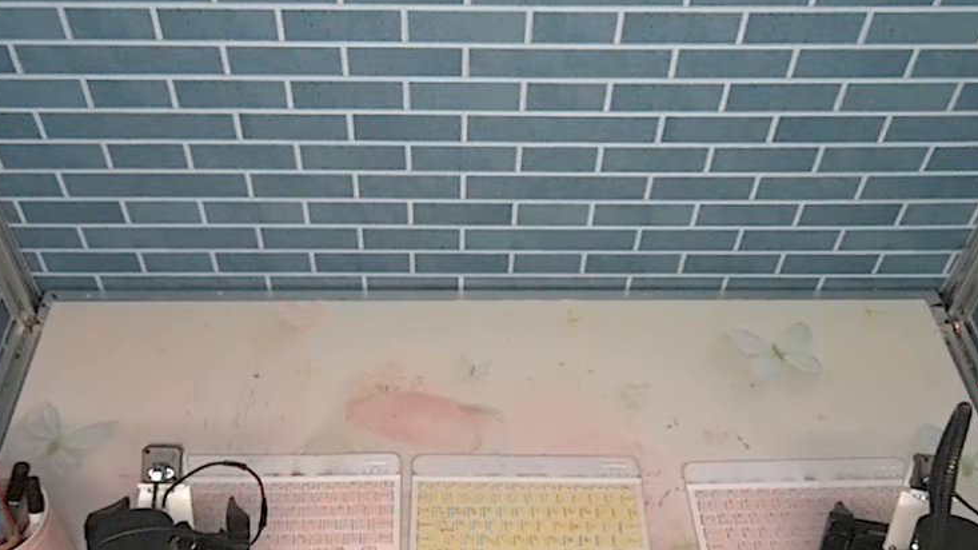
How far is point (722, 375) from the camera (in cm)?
116.7
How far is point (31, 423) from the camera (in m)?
1.109
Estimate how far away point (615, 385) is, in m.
1.158
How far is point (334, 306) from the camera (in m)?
1.246
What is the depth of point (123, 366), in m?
1.161
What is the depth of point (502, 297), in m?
1.267
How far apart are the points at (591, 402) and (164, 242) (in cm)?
55.6
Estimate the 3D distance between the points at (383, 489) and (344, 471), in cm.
4.7
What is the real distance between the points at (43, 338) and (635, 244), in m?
0.735
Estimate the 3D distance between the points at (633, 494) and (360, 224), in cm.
46.3
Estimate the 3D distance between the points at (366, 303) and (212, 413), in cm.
26.1
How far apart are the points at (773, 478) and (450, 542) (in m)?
0.357
